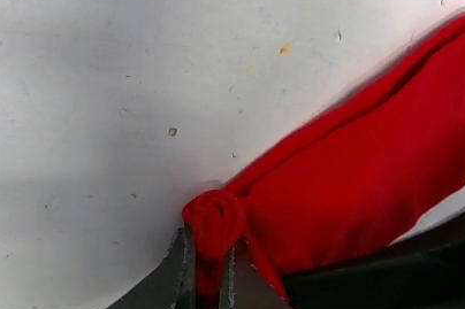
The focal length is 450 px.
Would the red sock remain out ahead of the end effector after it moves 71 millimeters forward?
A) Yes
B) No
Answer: B)
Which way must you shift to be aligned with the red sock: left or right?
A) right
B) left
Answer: A)
